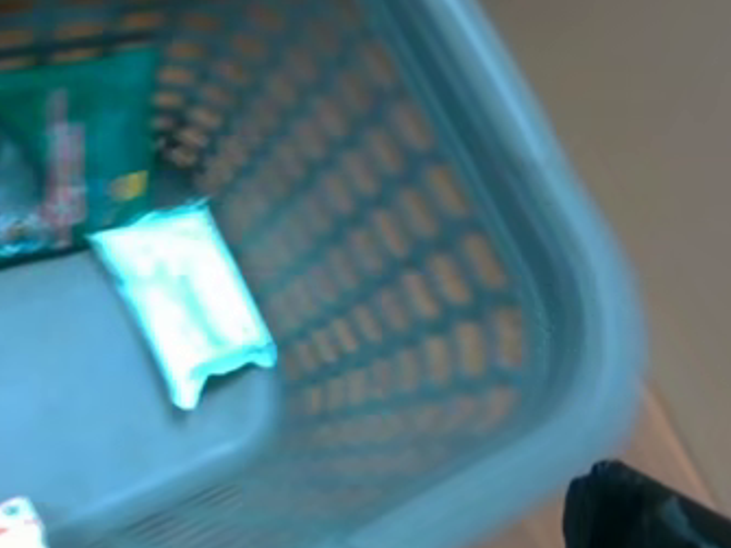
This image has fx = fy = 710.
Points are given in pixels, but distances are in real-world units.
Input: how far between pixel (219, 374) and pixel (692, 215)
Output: 0.406 metres
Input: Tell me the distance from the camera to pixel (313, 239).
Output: 0.406 metres
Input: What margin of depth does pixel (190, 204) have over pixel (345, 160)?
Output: 0.101 metres
